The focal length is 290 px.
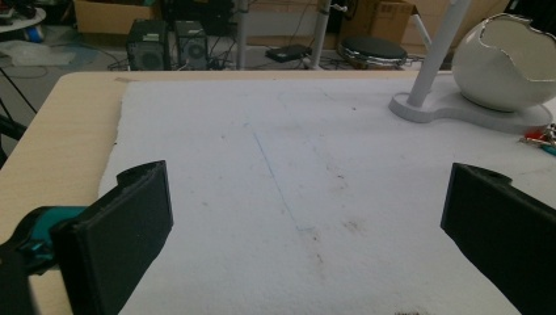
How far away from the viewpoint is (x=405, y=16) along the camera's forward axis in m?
2.09

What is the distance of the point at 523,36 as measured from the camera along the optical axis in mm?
396

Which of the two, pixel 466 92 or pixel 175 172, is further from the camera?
pixel 466 92

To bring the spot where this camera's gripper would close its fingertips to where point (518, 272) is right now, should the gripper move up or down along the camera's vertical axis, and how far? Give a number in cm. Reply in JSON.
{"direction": "down", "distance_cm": 1.9}

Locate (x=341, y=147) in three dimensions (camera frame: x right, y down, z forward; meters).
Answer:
(0.067, -0.010, 0.299)

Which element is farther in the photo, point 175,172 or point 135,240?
point 175,172

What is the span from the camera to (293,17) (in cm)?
184.7

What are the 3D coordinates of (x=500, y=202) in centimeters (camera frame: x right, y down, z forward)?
(5.4, 1.1, 6.9)

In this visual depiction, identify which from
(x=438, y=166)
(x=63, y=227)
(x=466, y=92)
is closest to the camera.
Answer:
(x=63, y=227)

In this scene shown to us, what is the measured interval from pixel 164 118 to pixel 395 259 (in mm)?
255

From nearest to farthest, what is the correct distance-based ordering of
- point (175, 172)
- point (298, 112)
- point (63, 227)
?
point (63, 227)
point (175, 172)
point (298, 112)

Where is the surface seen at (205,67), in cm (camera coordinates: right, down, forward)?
(-40.7, -50.1, 158.8)

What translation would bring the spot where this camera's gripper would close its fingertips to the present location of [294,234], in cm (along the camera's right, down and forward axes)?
(0.2, 4.8, 9.2)

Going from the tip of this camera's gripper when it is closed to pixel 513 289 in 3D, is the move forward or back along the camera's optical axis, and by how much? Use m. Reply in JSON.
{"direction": "back", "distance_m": 0.047}

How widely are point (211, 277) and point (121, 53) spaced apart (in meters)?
2.30

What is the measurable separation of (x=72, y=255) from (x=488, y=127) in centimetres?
45.7

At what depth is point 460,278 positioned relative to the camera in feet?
0.63

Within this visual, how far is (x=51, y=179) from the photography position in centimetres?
24.4

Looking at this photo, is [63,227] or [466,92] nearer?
[63,227]

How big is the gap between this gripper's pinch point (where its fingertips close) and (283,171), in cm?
14.6

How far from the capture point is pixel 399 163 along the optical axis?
28.9 cm

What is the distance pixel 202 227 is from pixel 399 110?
291mm

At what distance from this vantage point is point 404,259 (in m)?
0.20

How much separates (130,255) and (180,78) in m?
0.39

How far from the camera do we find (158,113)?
309mm

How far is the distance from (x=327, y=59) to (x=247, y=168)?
2.36 m

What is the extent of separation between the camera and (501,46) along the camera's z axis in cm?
40.7
